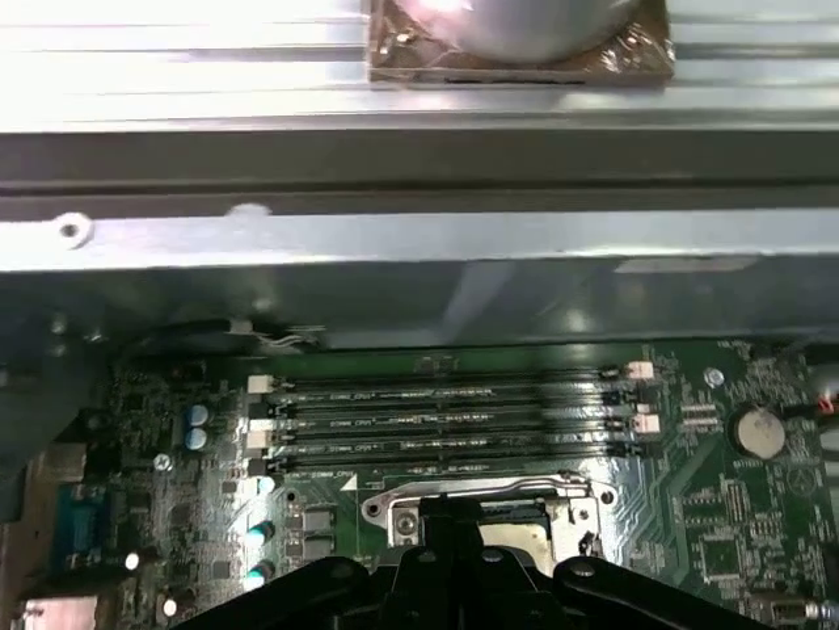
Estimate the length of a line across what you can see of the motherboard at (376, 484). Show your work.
Real size ≈ 31.0 cm
Endpoints: (61, 487), (825, 481)
Apparent size = √((825 − 61)² + (487 − 481)²) = 764 px
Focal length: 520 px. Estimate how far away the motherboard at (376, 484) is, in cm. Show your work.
Distance from the camera = focal length × real size / apparent size = 520 × 31.0 / 764 = 21.1 cm
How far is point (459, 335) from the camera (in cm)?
19.5
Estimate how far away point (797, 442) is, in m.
0.22
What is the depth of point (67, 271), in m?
0.07
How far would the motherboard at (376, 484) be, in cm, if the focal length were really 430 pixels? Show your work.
Distance from the camera = focal length × real size / apparent size = 430 × 31.0 / 764 = 17.4 cm
